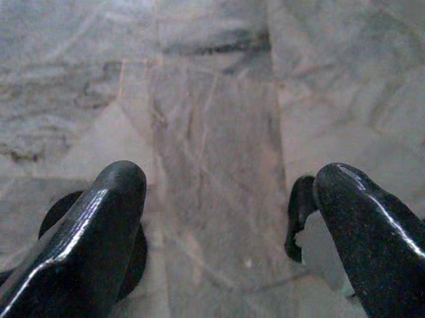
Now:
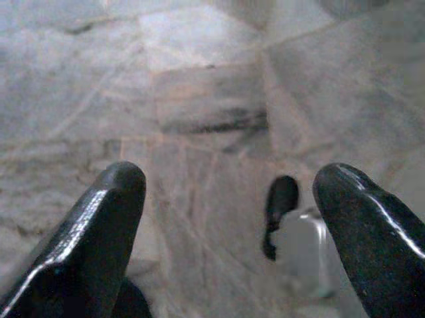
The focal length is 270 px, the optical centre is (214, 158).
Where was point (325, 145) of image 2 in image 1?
[325, 65]
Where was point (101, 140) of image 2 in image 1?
[101, 63]
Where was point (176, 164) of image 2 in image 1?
[176, 85]
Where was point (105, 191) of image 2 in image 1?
on the gripper
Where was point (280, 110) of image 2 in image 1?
[282, 31]
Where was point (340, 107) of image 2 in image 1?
[341, 28]
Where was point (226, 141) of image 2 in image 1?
[227, 62]
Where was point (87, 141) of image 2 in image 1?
[87, 63]
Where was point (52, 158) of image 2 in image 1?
[50, 81]
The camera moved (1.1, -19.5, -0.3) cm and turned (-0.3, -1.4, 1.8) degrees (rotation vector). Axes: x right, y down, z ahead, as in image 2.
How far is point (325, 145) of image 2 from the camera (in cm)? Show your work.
In image 1: (325, 65)
Lens distortion: small
With the camera's turn undone = (325, 65) rotated by (0.3, 1.4, -1.8) degrees = (330, 59)
Shift in y = 59 - 145 = -86 px
Pixels from centre = 59 - 158 = -99 px
Depth = (focal length · move down - pixels from centre · move ahead) / shift = (270 · (-19.5) - (-99) · (-0.3)) / (-86) = (-5265 - 29.7) / (-86) = -5294.7 / (-86) = 61.6 cm
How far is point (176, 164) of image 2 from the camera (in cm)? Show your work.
In image 1: (176, 85)
Lens distortion: small
With the camera's turn undone = (176, 85) rotated by (0.3, 1.4, -1.8) degrees = (180, 85)
Shift in y = 85 - 164 = -79 px
Pixels from centre = 85 - 158 = -73 px
Depth = (focal length · move down - pixels from centre · move ahead) / shift = (270 · (-19.5) - (-73) · (-0.3)) / (-79) = (-5265 - 21.9) / (-79) = -5286.9 / (-79) = 66.9 cm
